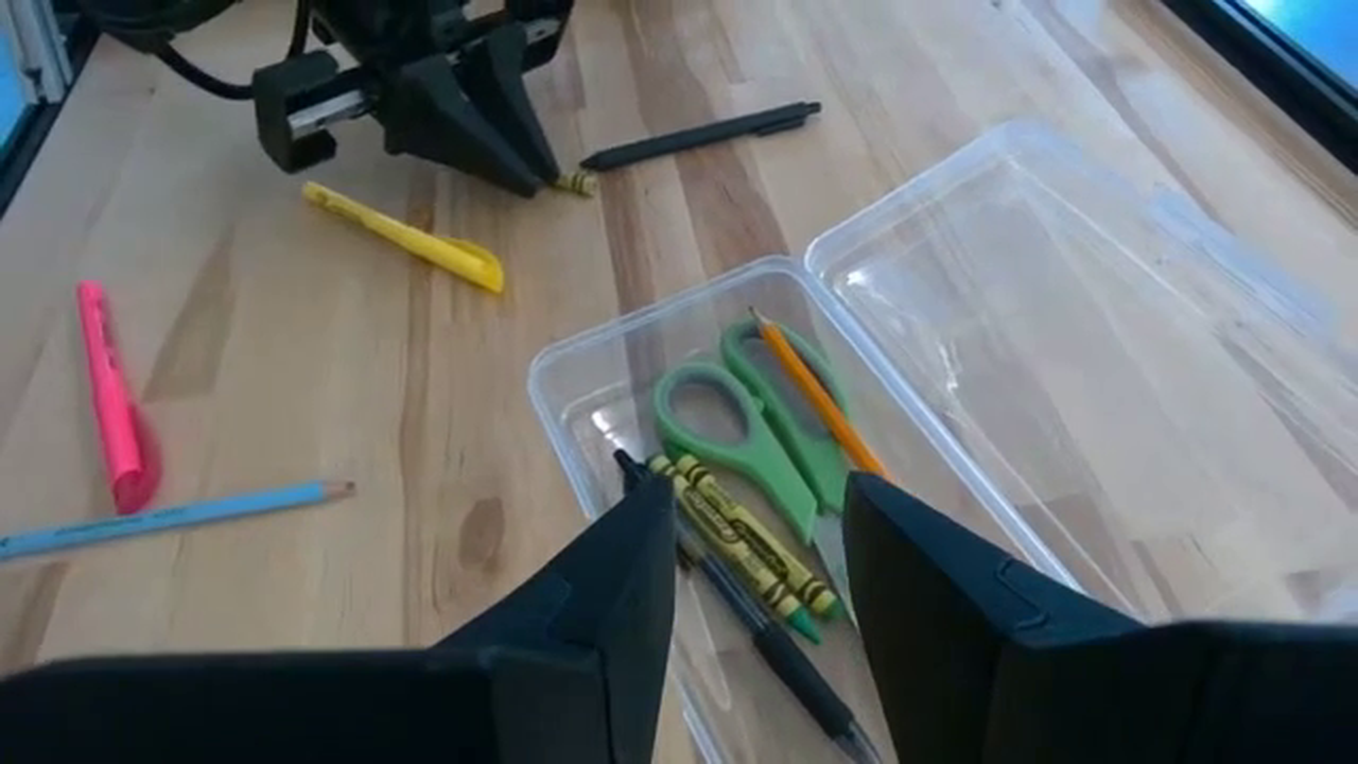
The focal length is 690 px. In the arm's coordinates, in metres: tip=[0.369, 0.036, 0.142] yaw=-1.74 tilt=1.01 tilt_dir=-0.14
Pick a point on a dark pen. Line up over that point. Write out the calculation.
Dark pen: at (775, 646)
Going straight down, the gripper lands at: (747, 715)
Error right in the image ≈ 0.010 m
Error up in the image ≈ 0.020 m
Image right, in the arm's axes = (cos(yaw), sin(yaw)) = (cos(-1.74), sin(-1.74)) = (-0.168, -0.986)
Image up, in the arm's axes = (-sin(yaw), cos(yaw)) = (0.986, -0.168)
Move = error right × image right + error up × image up = 0.010 × (-0.168, -0.986) + 0.020 × (0.986, -0.168) = (0.018, -0.013) m
New position = tip + move = (0.369, 0.036) + (0.018, -0.013) = (0.387, 0.023) m
Distance to move = √(0.018² + (-0.013)²) = 0.022 m
Lined up before the move (within 0.02 m)? 0.022 ≥ 0.02, so no
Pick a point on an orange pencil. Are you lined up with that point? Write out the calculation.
Orange pencil: at (771, 332)
Going straight down, the gripper lands at: (747, 715)
Error right in the image ≈ 0.018 m
Error up in the image ≈ 0.155 m
Image right, in the arm's axes = (cos(yaw), sin(yaw)) = (cos(-1.74), sin(-1.74)) = (-0.168, -0.986)
Image up, in the arm's axes = (-sin(yaw), cos(yaw)) = (0.986, -0.168)
Move = error right × image right + error up × image up = 0.018 × (-0.168, -0.986) + 0.155 × (0.986, -0.168) = (0.150, -0.044) m
New position = tip + move = (0.369, 0.036) + (0.150, -0.044) = (0.519, -0.008) m
Distance to move = √(0.150² + (-0.044)²) = 0.156 m
Lined up (within 0.02 m)? 0.156 ≥ 0.02, so no
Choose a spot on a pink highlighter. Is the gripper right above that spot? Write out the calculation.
Pink highlighter: at (124, 433)
Going straight down, the gripper lands at: (747, 715)
Error right in the image ≈ -0.251 m
Error up in the image ≈ 0.104 m
Image right, in the arm's axes = (cos(yaw), sin(yaw)) = (cos(-1.74), sin(-1.74)) = (-0.168, -0.986)
Image up, in the arm's axes = (-sin(yaw), cos(yaw)) = (0.986, -0.168)
Move = error right × image right + error up × image up = -0.251 × (-0.168, -0.986) + 0.104 × (0.986, -0.168) = (0.145, 0.230) m
New position = tip + move = (0.369, 0.036) + (0.145, 0.230) = (0.514, 0.266) m
Distance to move = √(0.145² + 0.230²) = 0.272 m
Lined up (within 0.02 m)? 0.272 ≥ 0.02, so no
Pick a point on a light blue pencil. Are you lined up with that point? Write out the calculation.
Light blue pencil: at (35, 542)
Going straight down, the gripper lands at: (747, 715)
Error right in the image ≈ -0.271 m
Error up in the image ≈ 0.061 m
Image right, in the arm's axes = (cos(yaw), sin(yaw)) = (cos(-1.74), sin(-1.74)) = (-0.168, -0.986)
Image up, in the arm's axes = (-sin(yaw), cos(yaw)) = (0.986, -0.168)
Move = error right × image right + error up × image up = -0.271 × (-0.168, -0.986) + 0.061 × (0.986, -0.168) = (0.106, 0.257) m
New position = tip + move = (0.369, 0.036) + (0.106, 0.257) = (0.475, 0.293) m
Distance to move = √(0.106² + 0.257²) = 0.278 m
Lined up (within 0.02 m)? 0.278 ≥ 0.02, so no
